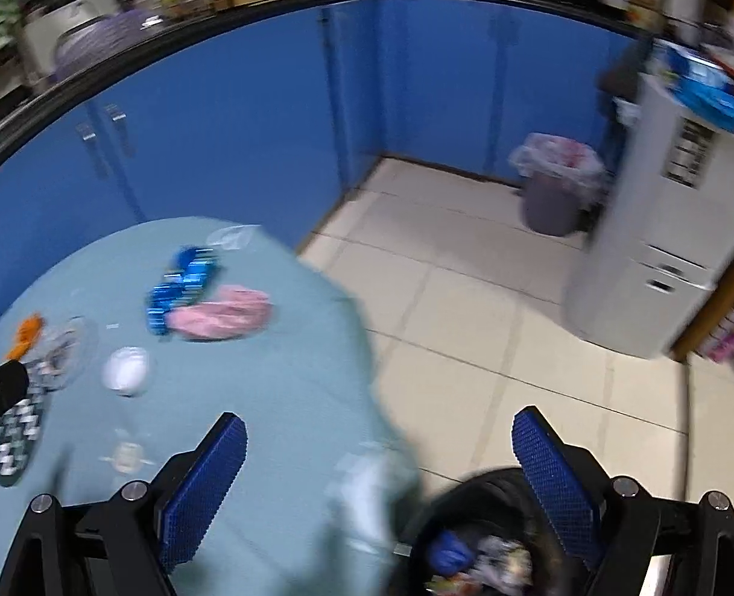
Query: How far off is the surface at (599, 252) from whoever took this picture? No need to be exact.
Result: 78 centimetres
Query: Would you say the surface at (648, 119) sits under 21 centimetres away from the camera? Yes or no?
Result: no
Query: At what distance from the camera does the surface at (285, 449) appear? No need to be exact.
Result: 21 centimetres
